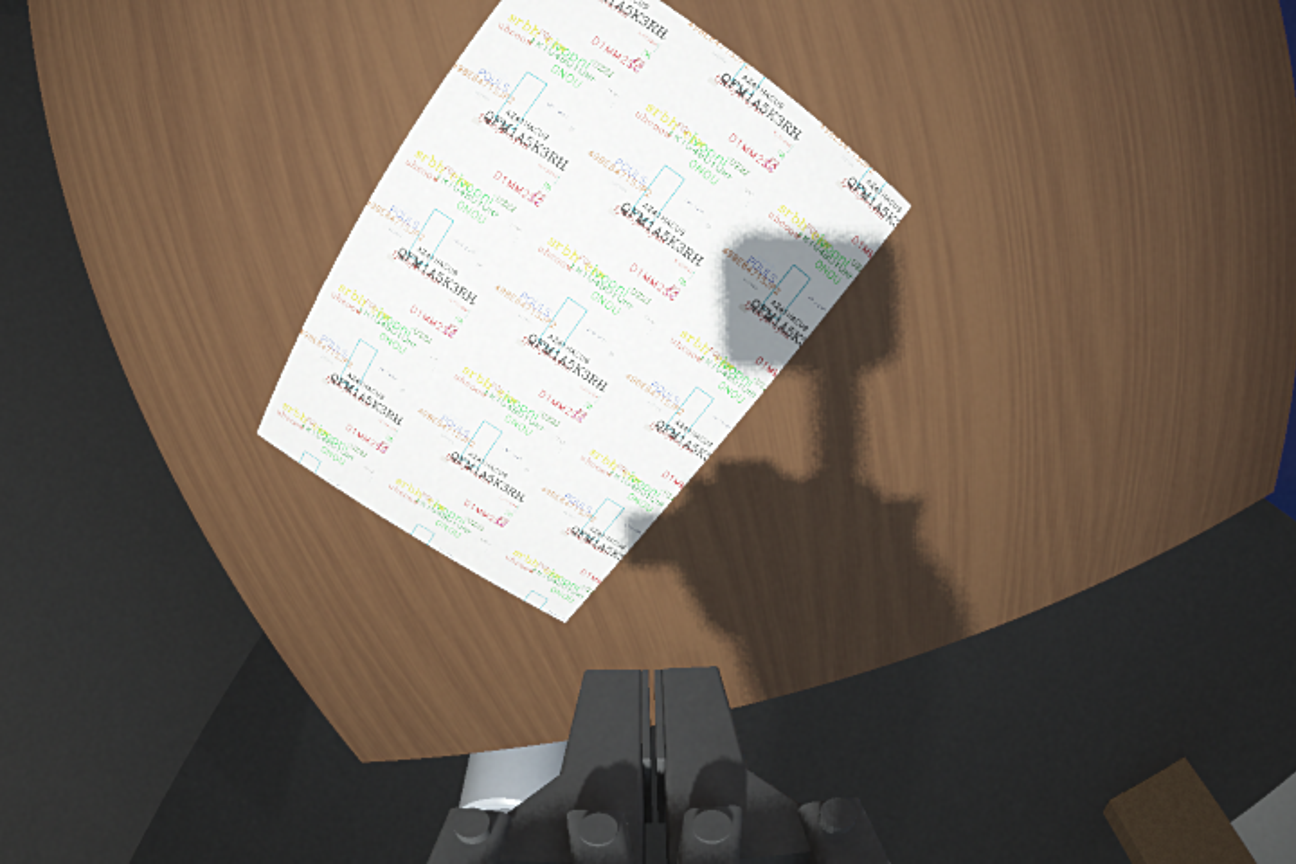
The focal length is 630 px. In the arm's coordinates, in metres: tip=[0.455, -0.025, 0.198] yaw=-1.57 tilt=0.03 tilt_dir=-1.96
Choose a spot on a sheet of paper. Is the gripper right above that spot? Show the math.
Sheet of paper: at (571, 290)
Spot straight below the gripper: (628, 344)
Offset right in the picture: about -0.026 m
Offset up in the picture: about 0.027 m
Picture right, in the arm's axes = (cos(yaw), sin(yaw)) = (cos(-1.57), sin(-1.57)) = (0.001, -1.000)
Picture up, in the arm's axes = (-sin(yaw), cos(yaw)) = (1.000, 0.001)
Move = offset right * picture right + offset up * picture up = -0.026 * (0.001, -1.000) + 0.027 * (1.000, 0.001) = (0.027, 0.026) m
New position = tip + move = (0.455, -0.025) + (0.027, 0.026) = (0.482, 0.001) m
Length of the move = sqrt(0.027^2 + 0.026^2) = 0.037 m
Lined up (within 0.02 m)? 0.037 >= 0.02, so no
